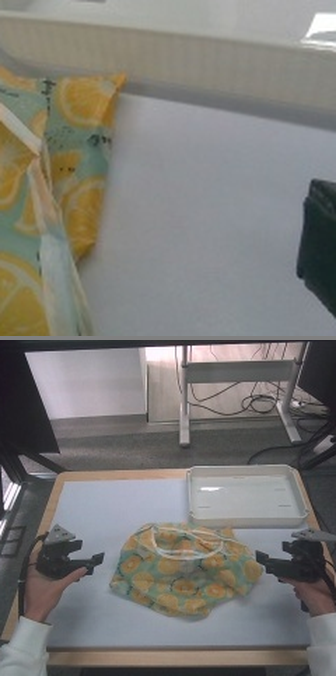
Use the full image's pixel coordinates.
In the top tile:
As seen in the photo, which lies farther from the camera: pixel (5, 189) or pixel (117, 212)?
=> pixel (117, 212)
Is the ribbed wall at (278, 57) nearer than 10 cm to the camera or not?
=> no
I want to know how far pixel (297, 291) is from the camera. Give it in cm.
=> 18 cm
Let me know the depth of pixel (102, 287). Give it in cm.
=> 19 cm
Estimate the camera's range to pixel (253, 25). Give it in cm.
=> 28 cm
